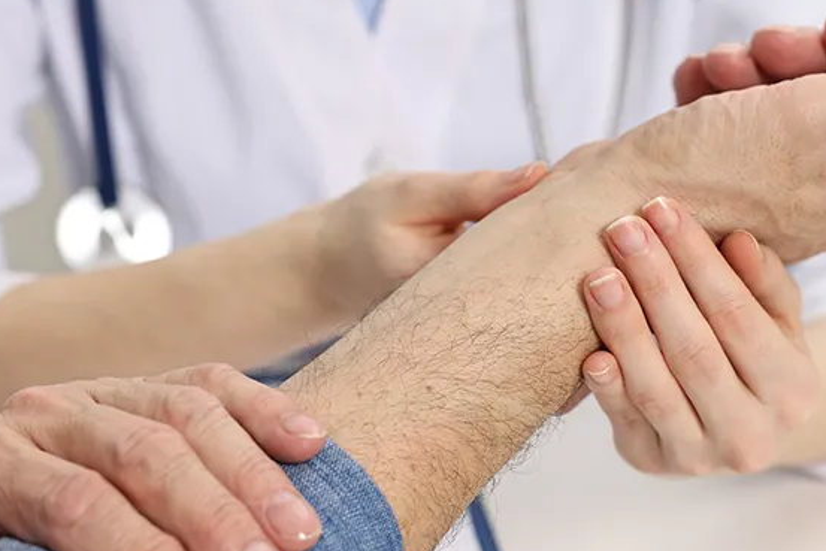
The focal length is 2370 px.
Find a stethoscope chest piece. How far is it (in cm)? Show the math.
Position in the image: (111, 230)
Opposite edges: (57, 232), (169, 229)
Apparent span = √((169 − 57)² + (232 − 229)²) = 112 px
Physical span ≈ 4.4 cm
Depth = focal length × physical span / apparent span = 2370 × 4.4 / 112 = 93.1 cm
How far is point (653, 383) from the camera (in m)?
0.73
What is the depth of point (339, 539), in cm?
61.9
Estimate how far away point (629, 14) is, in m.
0.94
